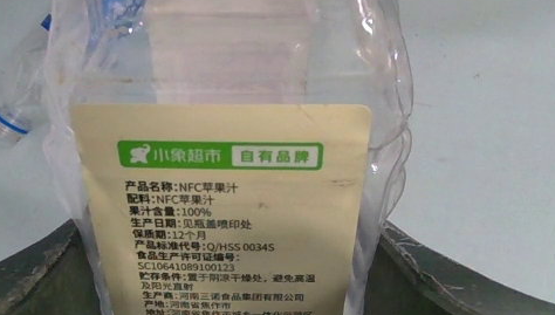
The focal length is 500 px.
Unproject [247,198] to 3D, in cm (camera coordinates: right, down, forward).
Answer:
(-0.6, 0.8, 9.2)

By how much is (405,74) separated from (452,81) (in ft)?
0.10

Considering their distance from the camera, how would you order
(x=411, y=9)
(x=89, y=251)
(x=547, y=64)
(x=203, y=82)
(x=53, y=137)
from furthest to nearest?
(x=53, y=137)
(x=411, y=9)
(x=547, y=64)
(x=89, y=251)
(x=203, y=82)

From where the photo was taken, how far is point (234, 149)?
87 mm

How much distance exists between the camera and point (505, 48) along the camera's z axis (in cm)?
35.7

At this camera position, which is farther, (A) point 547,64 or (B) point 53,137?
(B) point 53,137

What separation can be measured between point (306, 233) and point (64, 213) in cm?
33.5

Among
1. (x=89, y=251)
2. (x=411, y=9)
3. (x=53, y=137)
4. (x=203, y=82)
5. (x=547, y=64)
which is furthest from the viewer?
(x=53, y=137)

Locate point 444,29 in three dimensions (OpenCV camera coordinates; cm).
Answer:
(12.0, -9.2, 37.1)

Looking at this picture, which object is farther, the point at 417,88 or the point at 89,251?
the point at 417,88

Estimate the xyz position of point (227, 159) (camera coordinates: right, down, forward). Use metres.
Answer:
(-0.009, 0.000, 0.088)

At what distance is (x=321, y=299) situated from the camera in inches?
4.20

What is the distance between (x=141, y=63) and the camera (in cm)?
8.4

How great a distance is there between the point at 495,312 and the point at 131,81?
6.6cm

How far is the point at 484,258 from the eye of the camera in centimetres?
31.3

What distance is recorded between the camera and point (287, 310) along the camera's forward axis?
10.9 cm

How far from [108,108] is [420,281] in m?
0.06

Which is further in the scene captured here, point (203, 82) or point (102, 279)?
point (102, 279)

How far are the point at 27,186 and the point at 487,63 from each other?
36.4 cm

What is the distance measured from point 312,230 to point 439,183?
0.26 metres

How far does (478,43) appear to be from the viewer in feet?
1.19

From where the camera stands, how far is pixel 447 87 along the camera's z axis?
35.5 centimetres

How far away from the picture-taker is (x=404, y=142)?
0.34m
